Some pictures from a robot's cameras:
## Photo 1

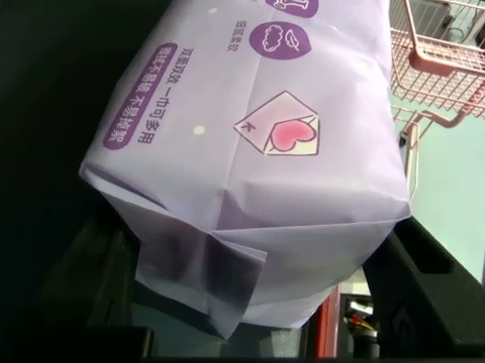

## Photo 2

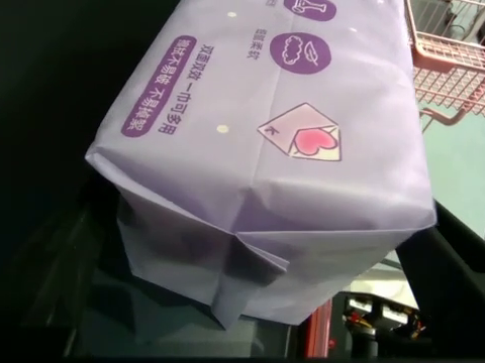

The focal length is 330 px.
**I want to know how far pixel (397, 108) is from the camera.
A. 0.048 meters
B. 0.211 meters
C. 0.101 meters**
C

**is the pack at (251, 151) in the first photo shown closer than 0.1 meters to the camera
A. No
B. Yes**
B

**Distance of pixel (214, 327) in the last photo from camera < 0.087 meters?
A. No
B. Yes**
A

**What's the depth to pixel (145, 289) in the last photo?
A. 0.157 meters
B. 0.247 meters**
A

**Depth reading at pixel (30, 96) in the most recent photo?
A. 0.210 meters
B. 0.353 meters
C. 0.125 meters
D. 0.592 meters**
A

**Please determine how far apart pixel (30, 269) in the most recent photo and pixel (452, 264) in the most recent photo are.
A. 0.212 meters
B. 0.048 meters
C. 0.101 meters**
C

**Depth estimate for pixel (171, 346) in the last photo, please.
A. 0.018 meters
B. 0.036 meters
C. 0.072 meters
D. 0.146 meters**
D

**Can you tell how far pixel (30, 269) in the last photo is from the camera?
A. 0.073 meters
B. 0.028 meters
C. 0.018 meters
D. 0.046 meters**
A

